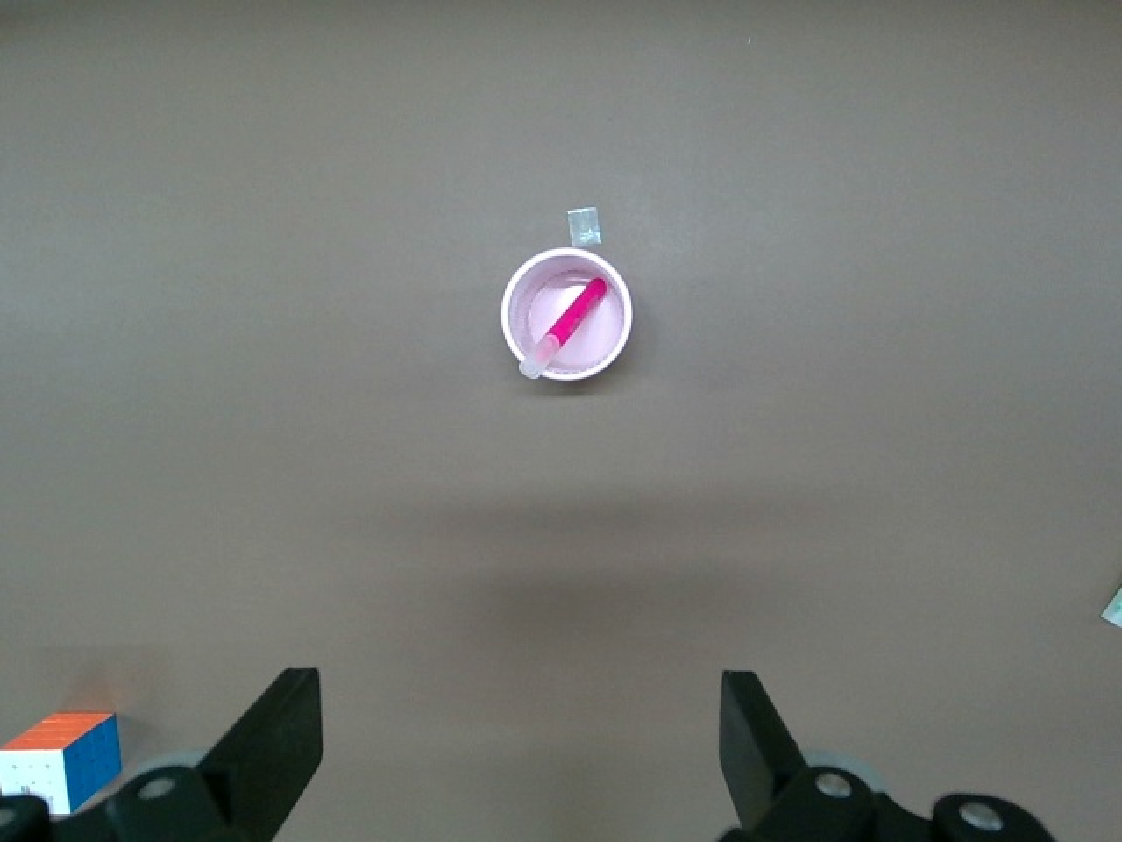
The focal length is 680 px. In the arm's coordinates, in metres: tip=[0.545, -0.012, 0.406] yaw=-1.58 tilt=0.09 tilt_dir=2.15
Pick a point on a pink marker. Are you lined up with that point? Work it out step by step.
Pink marker: at (539, 358)
Going straight down, the gripper lands at: (593, 433)
Gap right in the picture ≈ -0.032 m
Gap up in the picture ≈ 0.067 m
Picture right, in the arm's axes = (cos(yaw), sin(yaw)) = (cos(-1.58), sin(-1.58)) = (-0.009, -1.000)
Picture up, in the arm's axes = (-sin(yaw), cos(yaw)) = (1.000, -0.009)
Move = gap right · picture right + gap up · picture up = -0.032 · (-0.009, -1.000) + 0.067 · (1.000, -0.009) = (0.067, 0.031) m
Target = tip + move = (0.545, -0.012) + (0.067, 0.031) = (0.612, 0.019) m
Distance to move = √(0.067² + 0.031²) = 0.074 m
Lined up (within 0.02 m)? 0.074 ≥ 0.02, so no
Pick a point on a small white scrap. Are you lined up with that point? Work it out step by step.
Small white scrap: at (582, 218)
Going straight down, the gripper lands at: (593, 433)
Gap right in the picture ≈ -0.006 m
Gap up in the picture ≈ 0.175 m
Picture right, in the arm's axes = (cos(yaw), sin(yaw)) = (cos(-1.58), sin(-1.58)) = (-0.009, -1.000)
Picture up, in the arm's axes = (-sin(yaw), cos(yaw)) = (1.000, -0.009)
Move = gap right · picture right + gap up · picture up = -0.006 · (-0.009, -1.000) + 0.175 · (1.000, -0.009) = (0.175, 0.004) m
Target = tip + move = (0.545, -0.012) + (0.175, 0.004) = (0.720, -0.008) m
Distance to move = √(0.175² + 0.004²) = 0.175 m
Lined up (within 0.02 m)? 0.175 ≥ 0.02, so no
